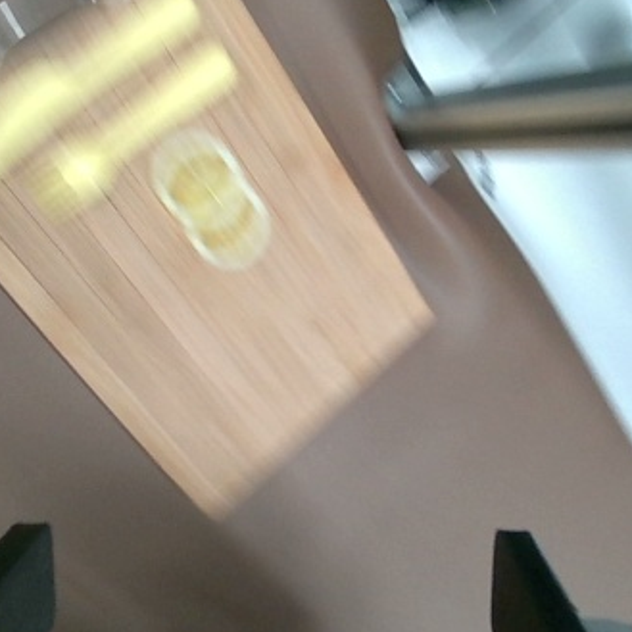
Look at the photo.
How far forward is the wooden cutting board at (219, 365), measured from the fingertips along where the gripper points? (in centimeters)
The wooden cutting board: 37.1 cm.

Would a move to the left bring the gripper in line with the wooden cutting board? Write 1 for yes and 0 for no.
1

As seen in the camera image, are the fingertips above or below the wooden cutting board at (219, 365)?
In the camera image, the fingertips are below the wooden cutting board at (219, 365).

